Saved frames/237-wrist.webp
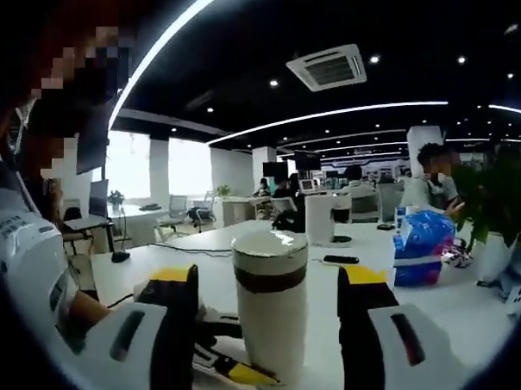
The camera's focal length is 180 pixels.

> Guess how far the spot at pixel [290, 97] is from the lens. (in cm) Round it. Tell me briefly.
352 centimeters or so.
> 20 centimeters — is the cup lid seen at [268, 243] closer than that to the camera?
yes
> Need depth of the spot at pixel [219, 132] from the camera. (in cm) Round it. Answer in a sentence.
The spot at pixel [219, 132] sits about 541 centimeters away.
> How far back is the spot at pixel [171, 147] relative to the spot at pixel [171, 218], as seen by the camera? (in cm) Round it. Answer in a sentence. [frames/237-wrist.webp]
My estimate is 157 centimeters.
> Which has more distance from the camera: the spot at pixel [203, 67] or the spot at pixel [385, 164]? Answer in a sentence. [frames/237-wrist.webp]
That's the spot at pixel [385, 164].
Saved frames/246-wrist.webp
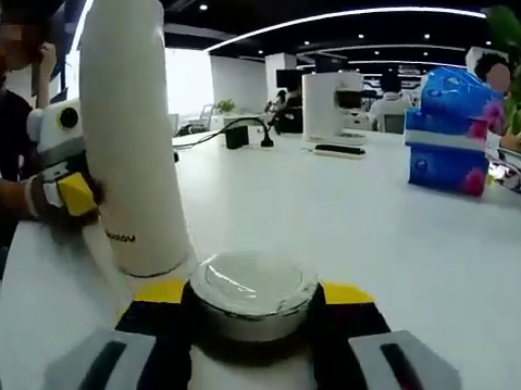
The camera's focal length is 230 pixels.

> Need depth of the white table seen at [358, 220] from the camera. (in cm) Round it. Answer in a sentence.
The white table seen at [358, 220] sits about 21 centimeters away.
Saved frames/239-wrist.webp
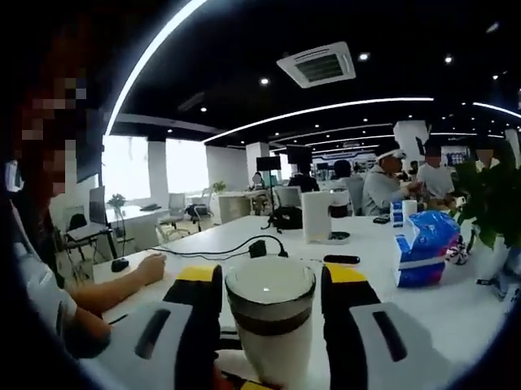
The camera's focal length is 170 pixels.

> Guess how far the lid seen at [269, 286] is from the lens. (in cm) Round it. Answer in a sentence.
The depth is 8 centimeters.
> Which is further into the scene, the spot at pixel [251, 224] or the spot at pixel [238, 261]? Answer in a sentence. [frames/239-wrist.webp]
The spot at pixel [251, 224] is further.
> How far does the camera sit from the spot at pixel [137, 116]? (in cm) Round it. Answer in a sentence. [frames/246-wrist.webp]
The spot at pixel [137, 116] sits about 11 centimeters away.
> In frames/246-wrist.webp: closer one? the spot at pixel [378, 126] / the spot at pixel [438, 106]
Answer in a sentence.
I'd say the spot at pixel [438, 106].
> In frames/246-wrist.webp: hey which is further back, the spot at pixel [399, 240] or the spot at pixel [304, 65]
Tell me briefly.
The spot at pixel [304, 65], I'd say.
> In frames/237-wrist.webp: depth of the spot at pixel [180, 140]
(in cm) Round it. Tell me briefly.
510 centimeters, roughly.
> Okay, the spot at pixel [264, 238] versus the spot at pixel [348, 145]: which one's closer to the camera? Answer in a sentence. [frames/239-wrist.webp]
That's the spot at pixel [264, 238].
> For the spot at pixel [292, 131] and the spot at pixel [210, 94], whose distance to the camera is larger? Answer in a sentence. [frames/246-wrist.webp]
The spot at pixel [210, 94] lies farther out.
